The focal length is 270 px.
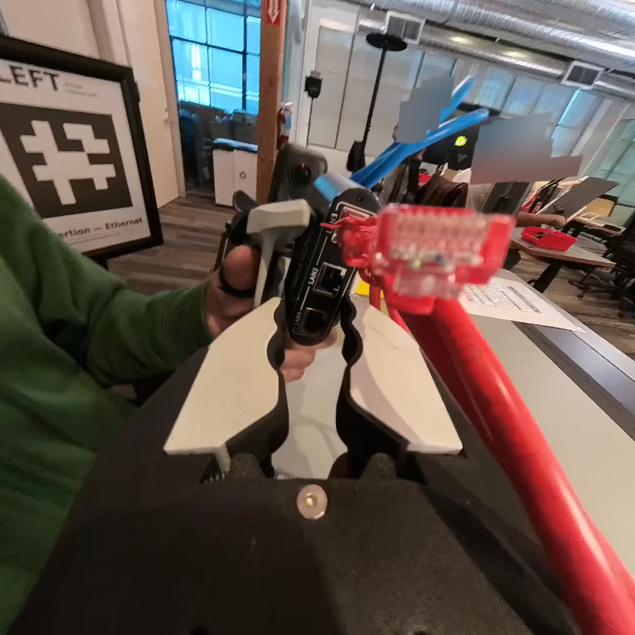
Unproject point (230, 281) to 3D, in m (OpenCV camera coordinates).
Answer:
(-0.052, -0.022, 0.160)

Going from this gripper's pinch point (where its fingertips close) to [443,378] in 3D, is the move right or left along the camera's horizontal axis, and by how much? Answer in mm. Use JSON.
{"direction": "right", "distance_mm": 40}

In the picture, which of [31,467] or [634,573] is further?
[634,573]

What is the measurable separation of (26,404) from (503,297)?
0.79m

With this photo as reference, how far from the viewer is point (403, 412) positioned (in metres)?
0.07

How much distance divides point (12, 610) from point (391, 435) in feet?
0.86

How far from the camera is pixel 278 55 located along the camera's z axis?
2.18 meters

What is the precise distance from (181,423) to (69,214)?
22.98 inches

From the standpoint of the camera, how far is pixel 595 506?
25.8 cm

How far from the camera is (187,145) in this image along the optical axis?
13.680 ft

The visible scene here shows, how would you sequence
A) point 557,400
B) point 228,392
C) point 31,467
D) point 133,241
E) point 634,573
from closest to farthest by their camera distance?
1. point 228,392
2. point 31,467
3. point 634,573
4. point 557,400
5. point 133,241

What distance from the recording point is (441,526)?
0.05 meters

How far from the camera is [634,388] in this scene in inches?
16.65

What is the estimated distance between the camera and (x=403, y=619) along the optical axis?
38mm

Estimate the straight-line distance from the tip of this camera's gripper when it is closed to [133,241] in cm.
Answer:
59.1

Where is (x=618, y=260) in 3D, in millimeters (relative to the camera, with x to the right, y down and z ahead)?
(3382, -638, 2996)

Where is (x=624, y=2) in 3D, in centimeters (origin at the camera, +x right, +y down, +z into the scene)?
(369.5, -378.3, 320.2)

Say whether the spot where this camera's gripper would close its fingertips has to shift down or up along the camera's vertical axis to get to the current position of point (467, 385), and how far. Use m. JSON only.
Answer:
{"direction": "down", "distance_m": 0.024}

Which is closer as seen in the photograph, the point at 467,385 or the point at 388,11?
the point at 467,385

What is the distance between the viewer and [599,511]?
10.00 inches

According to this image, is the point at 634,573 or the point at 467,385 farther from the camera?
the point at 634,573

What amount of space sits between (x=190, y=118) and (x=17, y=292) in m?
5.20

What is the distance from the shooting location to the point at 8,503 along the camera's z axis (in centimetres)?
17.6

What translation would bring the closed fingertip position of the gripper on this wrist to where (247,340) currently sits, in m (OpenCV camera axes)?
(-0.024, 0.017, -0.047)

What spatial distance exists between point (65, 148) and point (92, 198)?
78 millimetres

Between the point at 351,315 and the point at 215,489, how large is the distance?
7.9cm

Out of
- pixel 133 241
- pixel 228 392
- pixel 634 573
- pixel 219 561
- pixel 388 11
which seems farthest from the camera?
pixel 388 11
